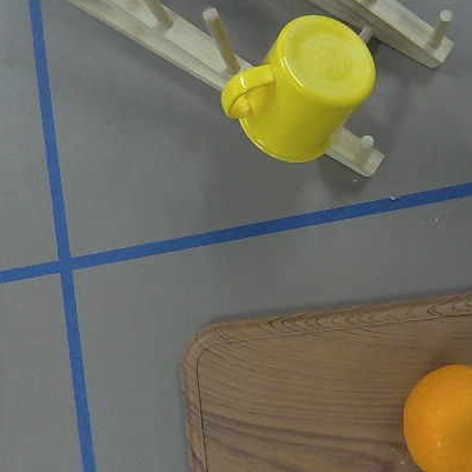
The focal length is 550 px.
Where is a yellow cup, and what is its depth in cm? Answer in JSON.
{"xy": [305, 86], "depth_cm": 31.8}
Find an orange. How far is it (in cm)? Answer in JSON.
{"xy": [466, 427], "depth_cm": 32.7}
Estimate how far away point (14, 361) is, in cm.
43.5
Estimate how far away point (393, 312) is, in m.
0.396
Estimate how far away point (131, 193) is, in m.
0.443
